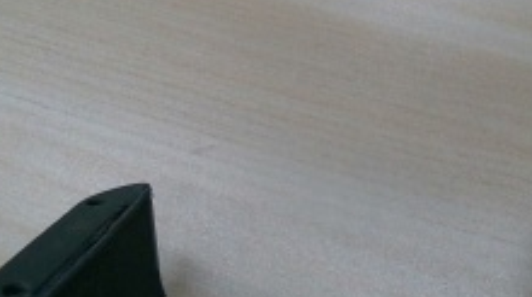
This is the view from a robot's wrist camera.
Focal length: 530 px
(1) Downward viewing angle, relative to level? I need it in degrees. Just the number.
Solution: 60
